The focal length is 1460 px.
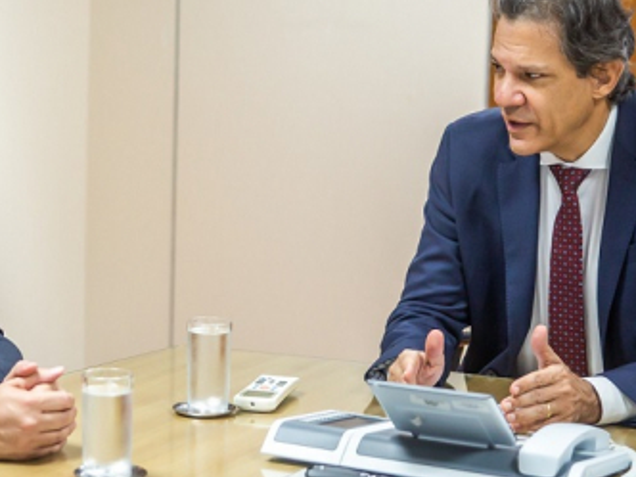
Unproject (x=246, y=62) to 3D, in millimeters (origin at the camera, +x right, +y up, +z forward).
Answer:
(-229, 562, 4646)

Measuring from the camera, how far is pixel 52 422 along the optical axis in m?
1.89

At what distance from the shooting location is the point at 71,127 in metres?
4.82

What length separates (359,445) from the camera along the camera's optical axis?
195 cm

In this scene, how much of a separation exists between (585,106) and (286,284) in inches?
80.7

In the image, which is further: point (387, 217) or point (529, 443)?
point (387, 217)

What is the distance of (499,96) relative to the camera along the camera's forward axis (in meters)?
2.77

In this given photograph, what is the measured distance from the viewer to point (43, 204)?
15.4 ft

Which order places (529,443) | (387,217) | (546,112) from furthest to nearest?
(387,217)
(546,112)
(529,443)

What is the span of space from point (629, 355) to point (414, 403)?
35.3 inches

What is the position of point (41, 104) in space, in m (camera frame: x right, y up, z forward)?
(-0.89, 0.43, 4.63)

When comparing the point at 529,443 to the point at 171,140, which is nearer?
the point at 529,443

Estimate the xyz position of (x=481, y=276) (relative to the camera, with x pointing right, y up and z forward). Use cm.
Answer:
(31, -7, 280)

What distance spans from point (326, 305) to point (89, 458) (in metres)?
2.82

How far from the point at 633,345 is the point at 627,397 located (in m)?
0.45

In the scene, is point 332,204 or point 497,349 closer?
point 497,349

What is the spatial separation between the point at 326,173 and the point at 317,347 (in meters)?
0.56

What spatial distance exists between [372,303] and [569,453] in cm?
269

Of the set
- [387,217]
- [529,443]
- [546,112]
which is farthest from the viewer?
[387,217]

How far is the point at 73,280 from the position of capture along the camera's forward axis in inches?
194

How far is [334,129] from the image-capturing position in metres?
4.54

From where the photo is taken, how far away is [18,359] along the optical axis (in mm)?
2414

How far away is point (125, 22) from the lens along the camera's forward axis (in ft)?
15.7
